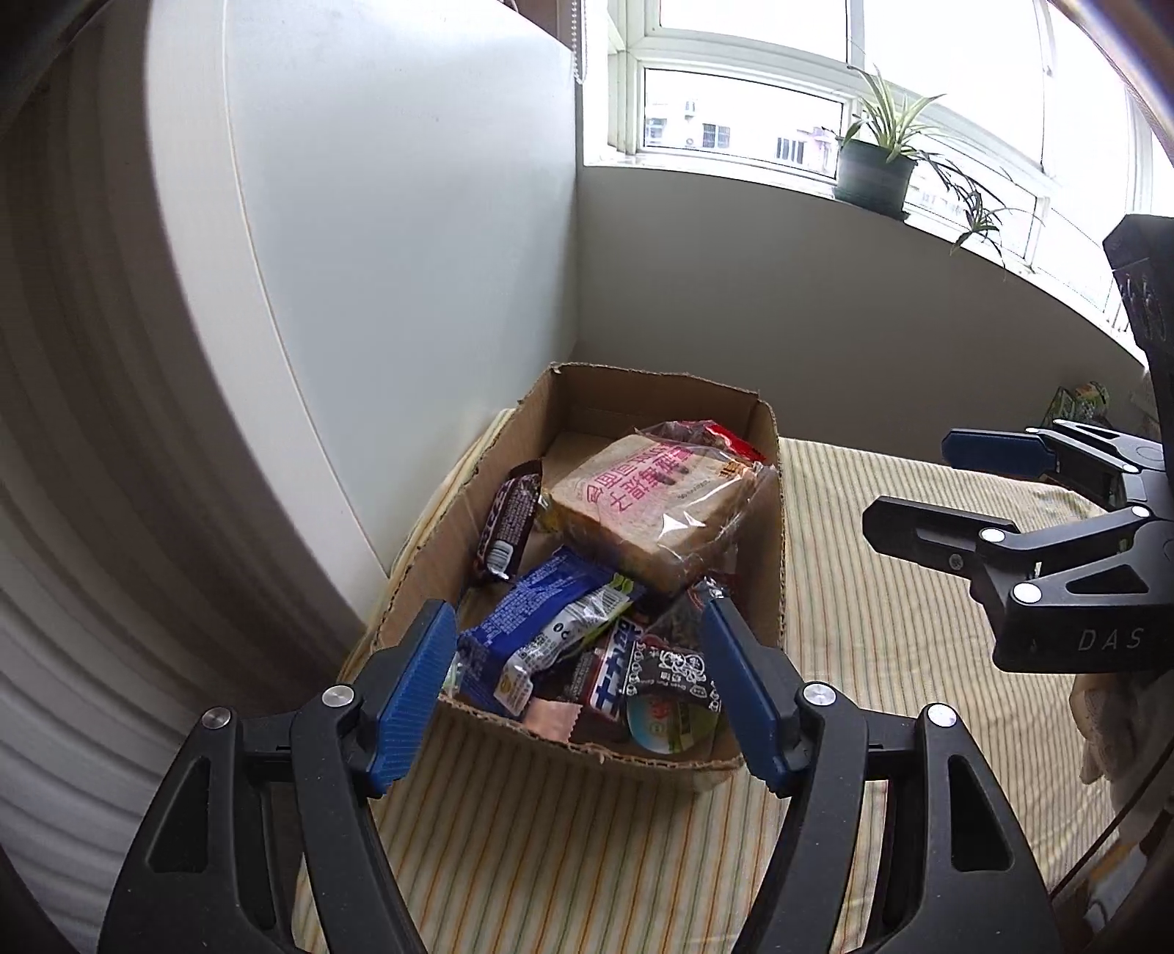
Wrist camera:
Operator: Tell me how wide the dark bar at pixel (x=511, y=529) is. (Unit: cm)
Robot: 2.6 centimeters
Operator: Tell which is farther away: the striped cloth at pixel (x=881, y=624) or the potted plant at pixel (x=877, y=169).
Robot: the potted plant
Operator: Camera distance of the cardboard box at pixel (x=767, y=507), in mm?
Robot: 243 millimeters
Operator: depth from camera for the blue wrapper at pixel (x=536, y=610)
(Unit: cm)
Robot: 21.5 centimeters
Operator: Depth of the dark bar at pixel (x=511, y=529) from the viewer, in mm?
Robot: 243 millimeters
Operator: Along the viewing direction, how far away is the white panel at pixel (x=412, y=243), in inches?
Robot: 8.9 inches
